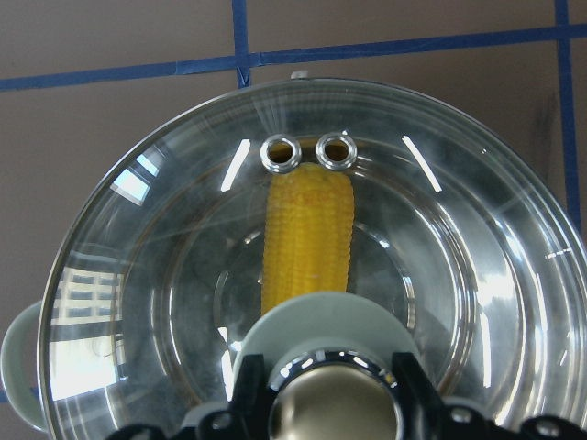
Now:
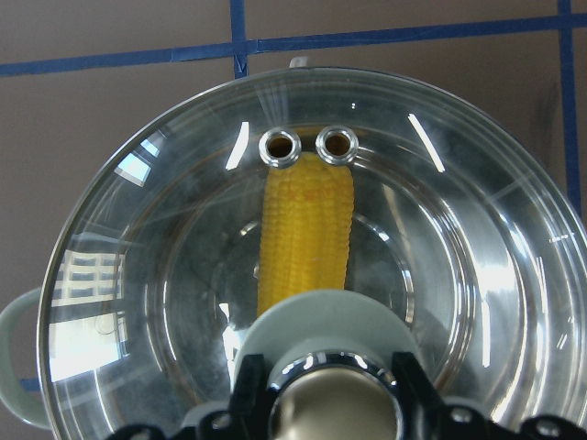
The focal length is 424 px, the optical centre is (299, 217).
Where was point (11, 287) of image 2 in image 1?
[17, 296]
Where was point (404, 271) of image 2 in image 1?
[405, 278]
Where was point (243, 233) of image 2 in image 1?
[247, 241]
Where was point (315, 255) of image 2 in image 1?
[317, 263]
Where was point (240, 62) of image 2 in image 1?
[243, 75]
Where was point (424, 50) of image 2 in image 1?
[423, 62]
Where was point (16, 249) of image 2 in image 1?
[22, 259]
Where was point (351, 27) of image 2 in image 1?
[352, 39]
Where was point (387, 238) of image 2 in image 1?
[387, 246]
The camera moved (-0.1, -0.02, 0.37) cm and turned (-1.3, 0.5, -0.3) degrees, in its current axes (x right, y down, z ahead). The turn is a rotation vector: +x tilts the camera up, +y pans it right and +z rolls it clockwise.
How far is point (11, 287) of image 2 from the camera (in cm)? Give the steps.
Same point in image 1: (17, 296)
Lens distortion: small
With the camera's turn undone = (17, 296) rotated by (1.3, -0.5, 0.3) degrees = (12, 285)
Shift in y = 285 - 287 = -2 px, too small to triangulate
Estimated depth ≈ 31.6 cm
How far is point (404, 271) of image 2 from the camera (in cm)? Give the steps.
Same point in image 1: (405, 278)
Lens distortion: small
With the camera's turn undone = (405, 278) rotated by (1.3, -0.5, 0.3) degrees = (400, 269)
Shift in x = 400 - 404 = -4 px, too small to triangulate
Estimated depth ≈ 27.4 cm
